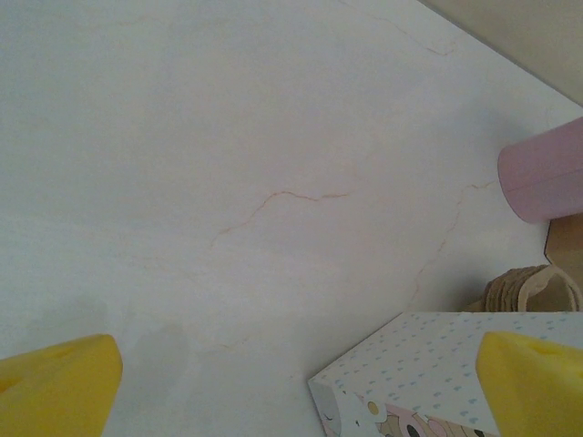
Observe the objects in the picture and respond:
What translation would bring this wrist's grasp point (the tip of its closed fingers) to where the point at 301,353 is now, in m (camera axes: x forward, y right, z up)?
(0.156, 0.005, -0.060)

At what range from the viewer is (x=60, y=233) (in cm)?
19.5

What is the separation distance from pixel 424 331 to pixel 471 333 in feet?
0.112

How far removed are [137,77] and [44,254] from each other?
126 mm

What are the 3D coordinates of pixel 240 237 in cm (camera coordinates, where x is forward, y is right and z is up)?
(24.7, -3.6, -1.3)

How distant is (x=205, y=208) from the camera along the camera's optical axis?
240 mm

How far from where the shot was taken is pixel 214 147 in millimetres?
254

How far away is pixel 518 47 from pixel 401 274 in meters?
0.472

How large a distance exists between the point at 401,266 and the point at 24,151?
0.934ft

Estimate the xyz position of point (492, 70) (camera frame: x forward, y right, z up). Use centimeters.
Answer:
(49.3, 27.8, 20.5)

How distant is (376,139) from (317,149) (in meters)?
0.073

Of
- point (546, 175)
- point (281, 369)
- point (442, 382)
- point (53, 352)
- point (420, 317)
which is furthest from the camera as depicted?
point (546, 175)

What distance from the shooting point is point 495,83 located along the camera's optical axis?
1.600 ft

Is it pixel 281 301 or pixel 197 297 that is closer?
pixel 197 297

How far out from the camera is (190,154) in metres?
0.244

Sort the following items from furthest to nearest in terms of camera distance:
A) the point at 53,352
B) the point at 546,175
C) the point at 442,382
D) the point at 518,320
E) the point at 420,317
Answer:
the point at 546,175 → the point at 420,317 → the point at 518,320 → the point at 442,382 → the point at 53,352

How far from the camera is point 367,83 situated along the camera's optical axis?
35.4 centimetres

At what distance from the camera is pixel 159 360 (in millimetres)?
204

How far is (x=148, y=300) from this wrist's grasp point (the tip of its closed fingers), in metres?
0.144

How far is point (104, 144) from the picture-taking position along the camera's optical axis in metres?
0.217

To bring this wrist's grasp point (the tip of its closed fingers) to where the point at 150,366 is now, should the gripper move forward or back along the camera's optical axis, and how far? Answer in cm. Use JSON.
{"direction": "forward", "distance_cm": 10.8}

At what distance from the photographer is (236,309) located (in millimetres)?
234

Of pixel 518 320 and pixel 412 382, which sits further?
pixel 518 320

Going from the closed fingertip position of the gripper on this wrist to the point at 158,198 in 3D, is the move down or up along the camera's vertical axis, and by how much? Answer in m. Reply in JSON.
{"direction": "up", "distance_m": 0.048}

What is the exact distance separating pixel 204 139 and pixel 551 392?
232 mm

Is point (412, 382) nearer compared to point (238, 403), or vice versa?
point (412, 382)

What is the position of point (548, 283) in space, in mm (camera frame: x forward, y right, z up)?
(317, 230, -59)
